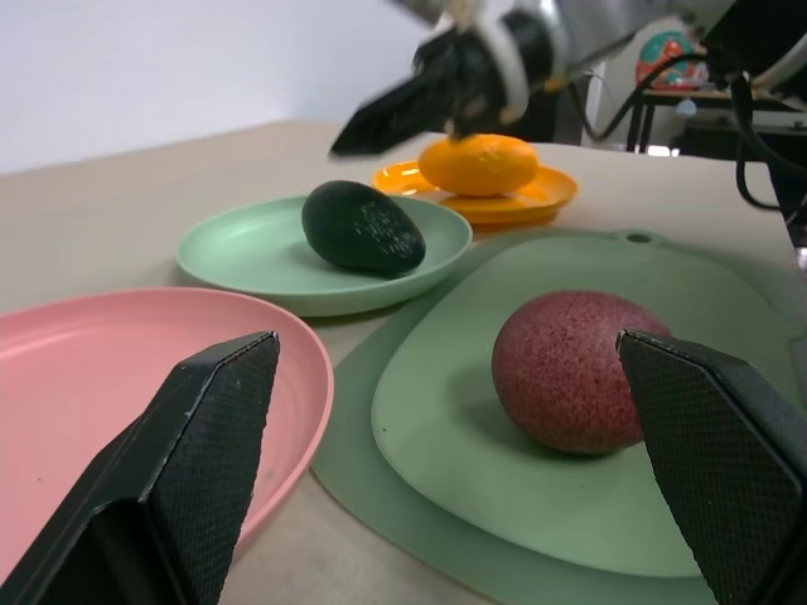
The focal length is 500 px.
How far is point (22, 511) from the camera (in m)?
0.157
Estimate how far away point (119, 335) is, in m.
0.246
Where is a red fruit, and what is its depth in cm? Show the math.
Location: (559, 377)
Edges: (554, 447), (593, 293)
Apparent size = √((593 − 554)² + (447 − 293)²) = 159 px
Real size ≈ 5.5 cm
Depth = focal length × real size / apparent size = 500 × 5.5 / 159 = 17.3 cm
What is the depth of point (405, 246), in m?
0.302
